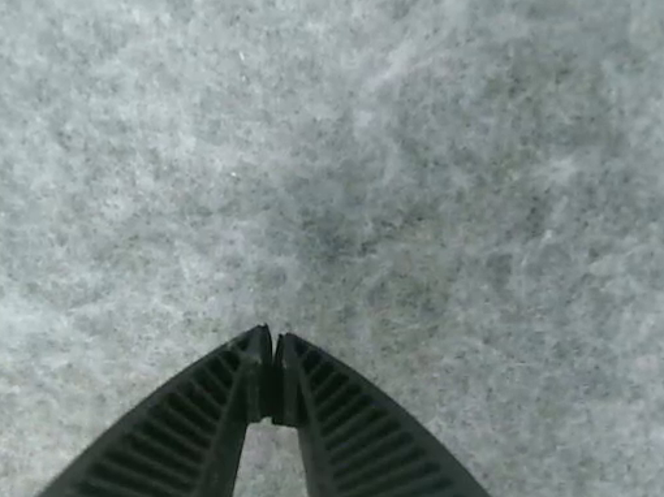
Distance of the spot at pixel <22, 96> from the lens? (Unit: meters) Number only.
0.126
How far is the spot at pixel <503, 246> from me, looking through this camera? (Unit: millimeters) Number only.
137
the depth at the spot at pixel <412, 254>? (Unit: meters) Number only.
0.136
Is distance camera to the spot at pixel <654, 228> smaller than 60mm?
No
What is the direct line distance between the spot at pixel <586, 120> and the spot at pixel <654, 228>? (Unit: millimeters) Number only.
30
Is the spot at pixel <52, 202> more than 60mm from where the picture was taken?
Yes
